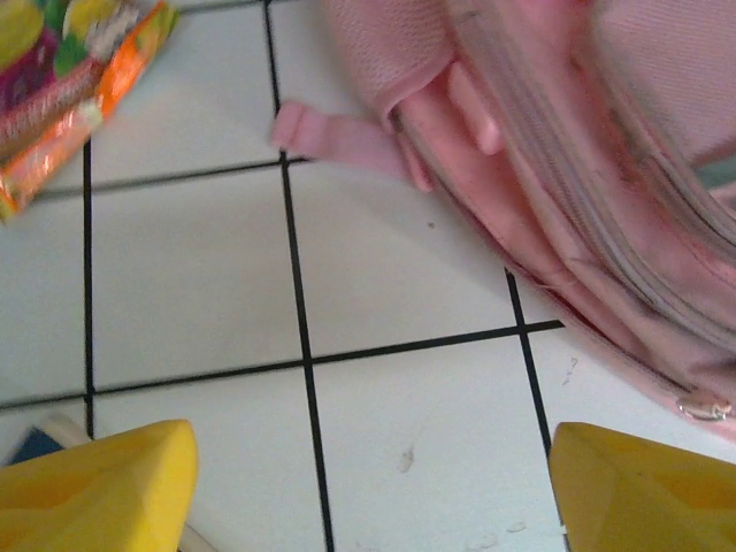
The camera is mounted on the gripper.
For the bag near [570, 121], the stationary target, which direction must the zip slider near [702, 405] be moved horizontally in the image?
left
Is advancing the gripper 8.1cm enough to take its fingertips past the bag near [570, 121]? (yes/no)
no
